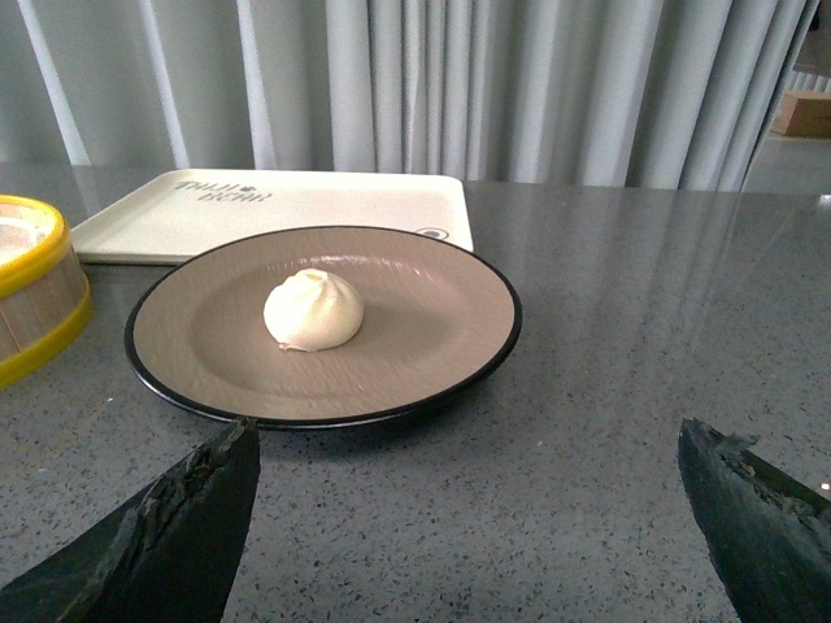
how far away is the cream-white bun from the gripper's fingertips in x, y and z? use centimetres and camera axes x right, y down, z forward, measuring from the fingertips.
-6.5, -2.6, 18.7

